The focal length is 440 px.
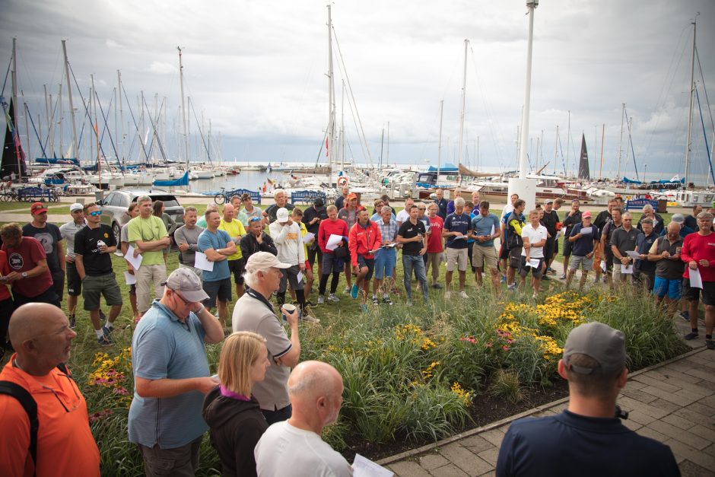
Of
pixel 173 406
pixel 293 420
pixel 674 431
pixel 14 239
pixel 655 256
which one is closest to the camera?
pixel 293 420

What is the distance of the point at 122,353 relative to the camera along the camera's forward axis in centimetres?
475

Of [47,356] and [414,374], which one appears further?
[414,374]

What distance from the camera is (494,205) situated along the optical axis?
98.3ft

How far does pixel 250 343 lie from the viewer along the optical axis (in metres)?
2.50

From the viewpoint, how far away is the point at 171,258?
11.9 m

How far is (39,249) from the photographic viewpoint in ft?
18.9

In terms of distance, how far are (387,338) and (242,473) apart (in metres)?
3.24

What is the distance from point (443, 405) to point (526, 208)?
11.5m

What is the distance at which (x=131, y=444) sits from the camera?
3574 mm

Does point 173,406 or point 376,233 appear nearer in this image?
point 173,406

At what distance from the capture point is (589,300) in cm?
745

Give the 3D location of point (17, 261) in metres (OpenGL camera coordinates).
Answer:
(-4.39, -0.29, -5.61)

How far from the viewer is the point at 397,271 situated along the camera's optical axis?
446 inches

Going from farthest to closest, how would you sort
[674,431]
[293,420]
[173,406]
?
[674,431] → [173,406] → [293,420]

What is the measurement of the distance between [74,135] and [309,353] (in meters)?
37.3

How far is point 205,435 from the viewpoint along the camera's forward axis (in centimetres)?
394

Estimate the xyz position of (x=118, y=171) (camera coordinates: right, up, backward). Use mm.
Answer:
(-27418, 7672, -49875)

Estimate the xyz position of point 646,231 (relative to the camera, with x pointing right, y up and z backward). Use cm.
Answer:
(549, 13, -827)

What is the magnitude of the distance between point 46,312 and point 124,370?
2.49 meters

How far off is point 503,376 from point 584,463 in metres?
3.58

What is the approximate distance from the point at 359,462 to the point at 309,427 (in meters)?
0.30

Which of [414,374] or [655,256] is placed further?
[655,256]
